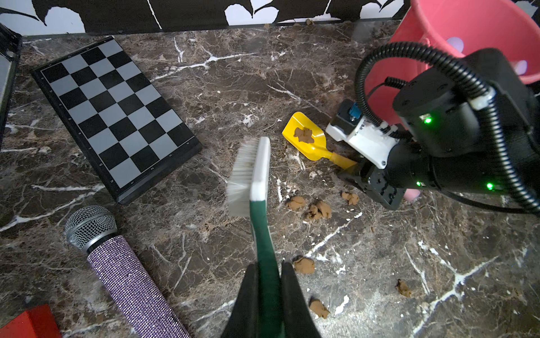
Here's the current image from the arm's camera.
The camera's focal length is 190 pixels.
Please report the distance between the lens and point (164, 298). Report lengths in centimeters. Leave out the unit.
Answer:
24.4
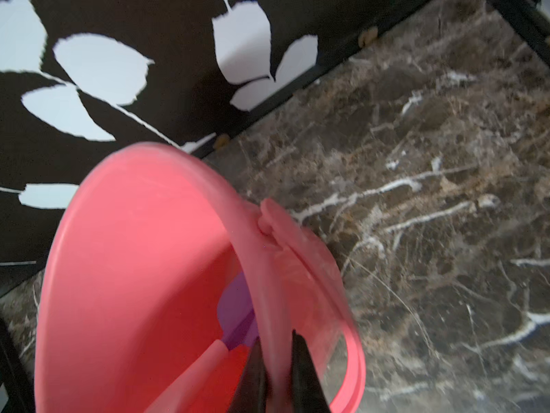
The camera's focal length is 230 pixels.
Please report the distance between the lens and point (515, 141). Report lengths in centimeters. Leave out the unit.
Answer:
22.6
